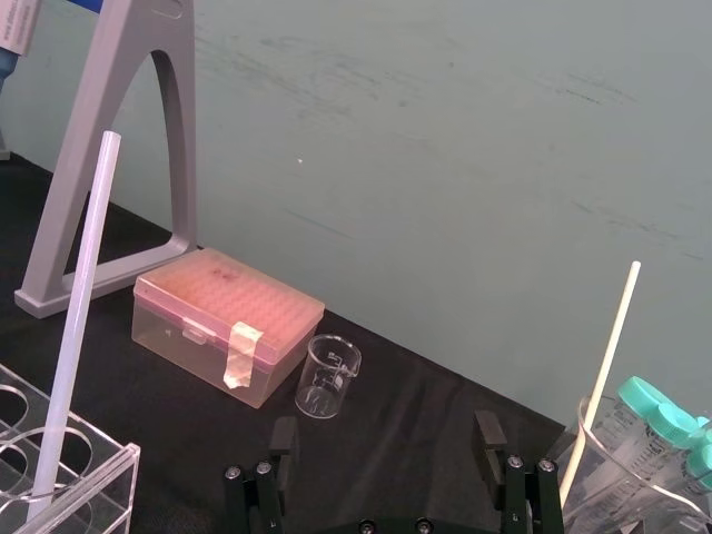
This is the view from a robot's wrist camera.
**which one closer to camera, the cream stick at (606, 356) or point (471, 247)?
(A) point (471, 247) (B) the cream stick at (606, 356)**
B

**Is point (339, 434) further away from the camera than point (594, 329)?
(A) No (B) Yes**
A

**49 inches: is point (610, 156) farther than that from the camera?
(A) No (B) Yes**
A

